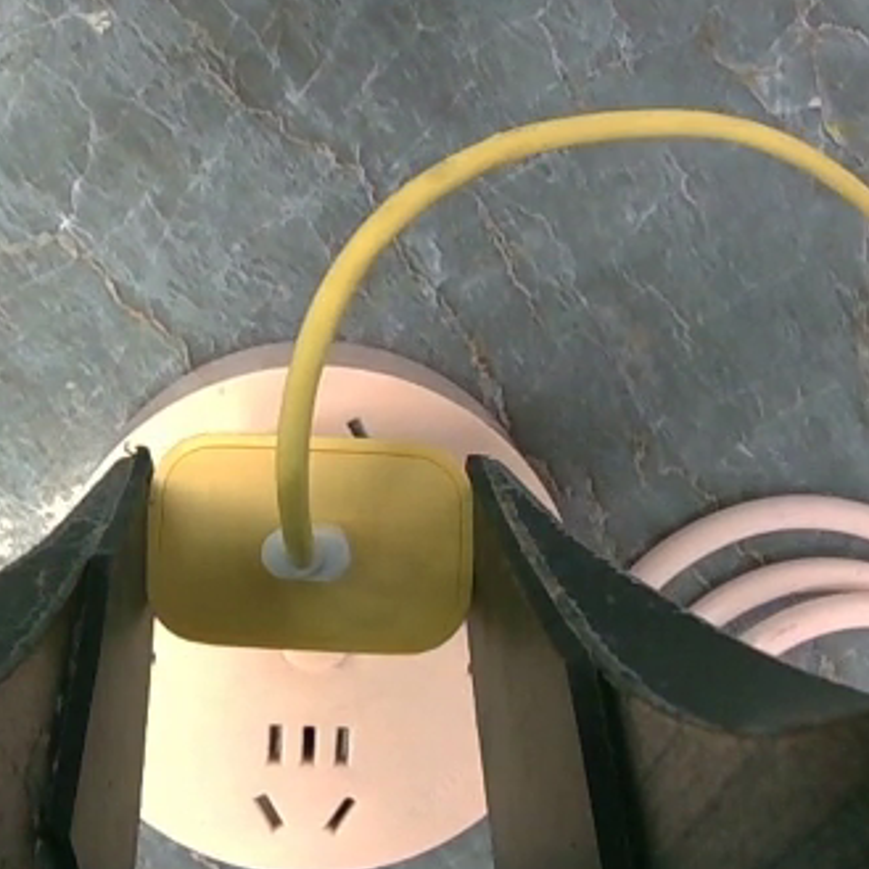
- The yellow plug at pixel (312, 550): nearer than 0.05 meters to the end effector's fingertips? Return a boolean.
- True
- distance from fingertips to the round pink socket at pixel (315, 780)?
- 2.8 inches.
